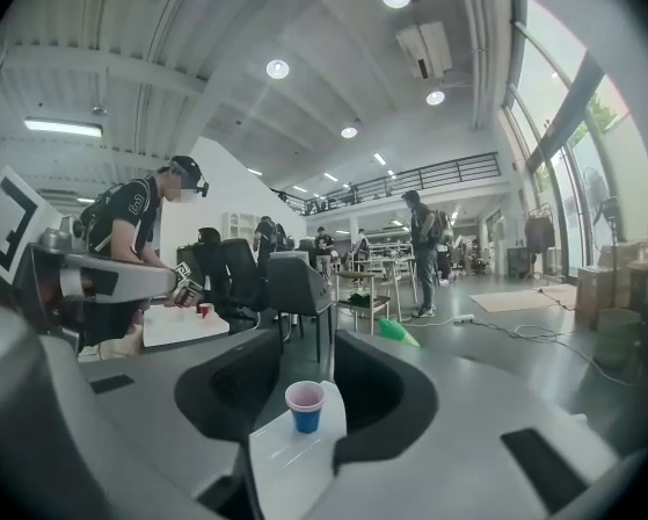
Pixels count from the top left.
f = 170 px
(1) what is distance of the point at [237, 105] to the camera
Say it as you would aloud.
Solution: Three hundred eighty-one centimetres.
(2) Find the distance between the point at [184, 154] and the camera. Say it as you would aloud.
Solution: One hundred seventy-nine centimetres.
(3) Now find how far the point at [429, 163] is from the point at [422, 164]. Say it as you would aloud.
Solution: Twenty-two centimetres.
(4) Could you check if the point at [422, 164] is closer to the camera than 1000 centimetres? Reply YES or NO.
Solution: YES.
(5) Is the point at [414, 223] further away from the camera than the point at [239, 120]? Reply YES or NO.
Solution: NO.
(6) From where this photo was taken, how far away is the point at [450, 203]? Say it as you would aloud.
Solution: Four hundred forty centimetres.
(7) please estimate depth for the point at [429, 163]
Say it as you would aloud.
Solution: Four hundred fifty-three centimetres.
(8) Distance between the point at [239, 120] and the point at [414, 223] please
Say it as you would aloud.
Solution: Six hundred twenty-seven centimetres.
